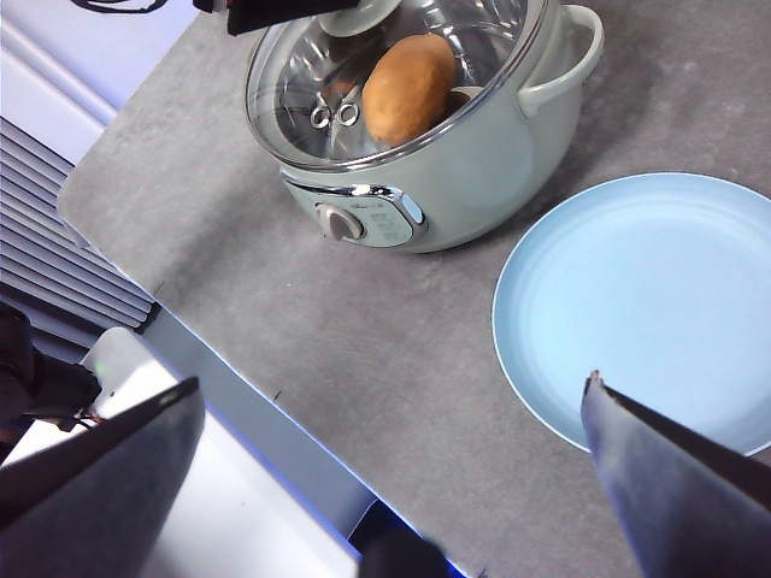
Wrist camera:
Prompt: How much does the wrist need to advance for the fingertips to be even with the plate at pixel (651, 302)? In centimetres, please.
Response: 22.1

Prompt: If I wanted my jaws lined up with the plate, how far would I slide sideways? In centimetres, please. Use signs: + is right.
Response: 17.2

Prompt: quick check: the brown potato left or right of the tool tip
Response: right

Prompt: offset fingertips→the steamer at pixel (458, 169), gripper frame, all three axes
In centimetres, please. Count right and up and forward as positive.
Response: 4.2, 1.6, 24.4

